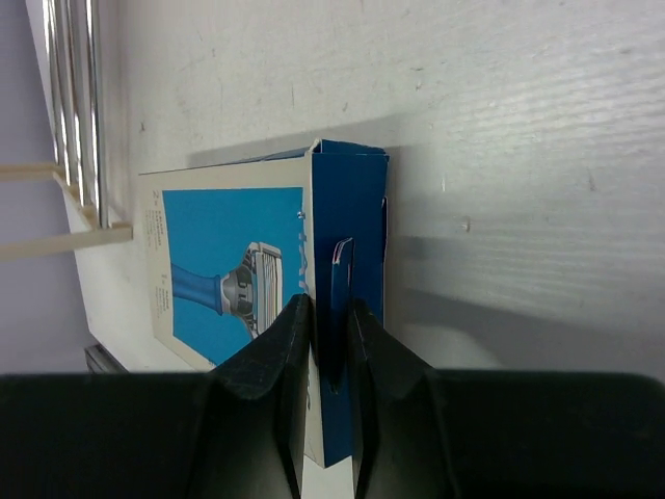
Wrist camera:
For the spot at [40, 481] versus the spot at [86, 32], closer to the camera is the spot at [40, 481].
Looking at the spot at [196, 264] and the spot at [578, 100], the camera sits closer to the spot at [578, 100].
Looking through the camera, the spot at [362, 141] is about 0.164 m away.
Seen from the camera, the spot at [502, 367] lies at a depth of 0.135 m.
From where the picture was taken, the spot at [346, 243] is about 0.139 m away.
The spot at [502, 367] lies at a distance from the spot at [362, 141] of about 0.098 m.
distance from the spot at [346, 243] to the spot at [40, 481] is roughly 0.115 m
